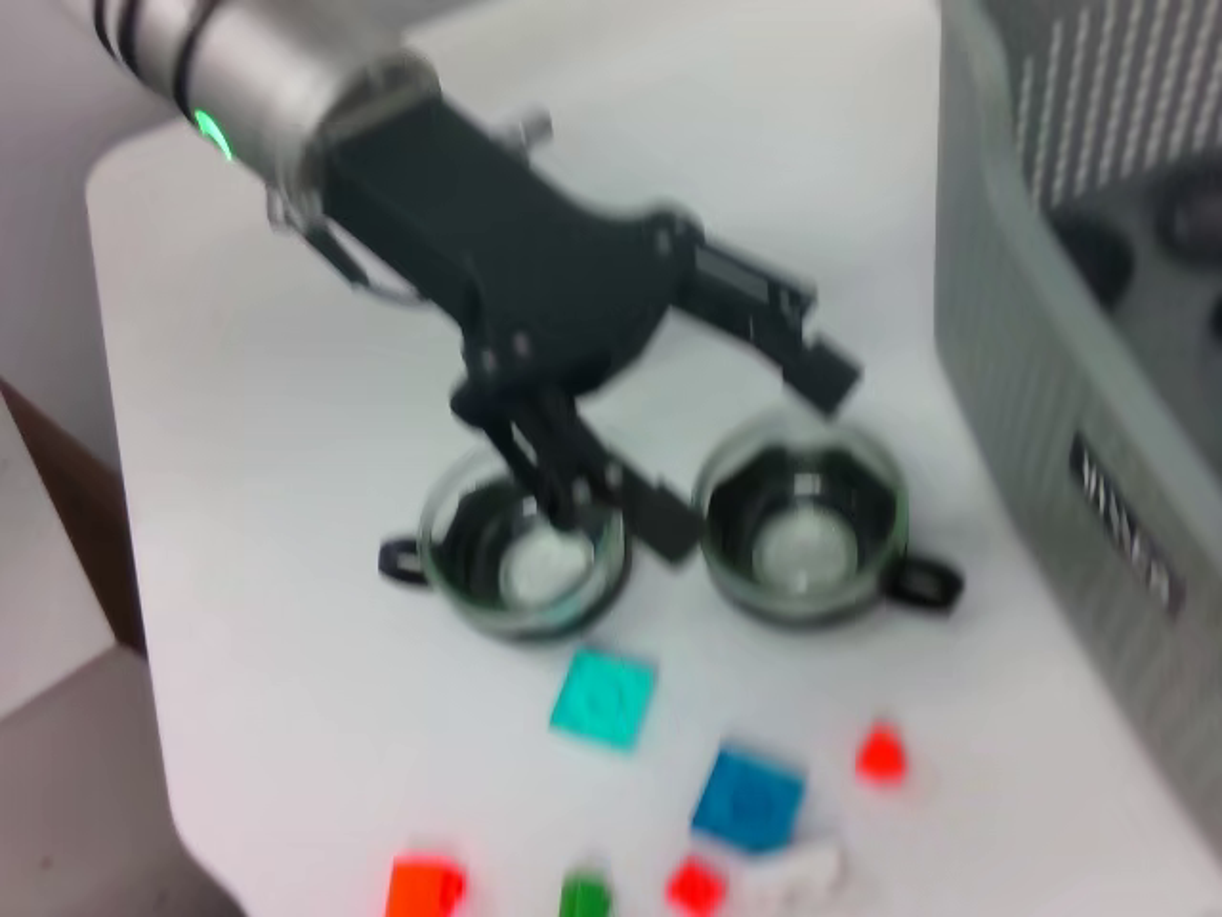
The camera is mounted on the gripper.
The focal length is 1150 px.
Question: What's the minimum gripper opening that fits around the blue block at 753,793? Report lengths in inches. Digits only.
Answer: 1.2

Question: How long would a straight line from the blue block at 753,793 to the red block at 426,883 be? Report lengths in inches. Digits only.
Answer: 4.5

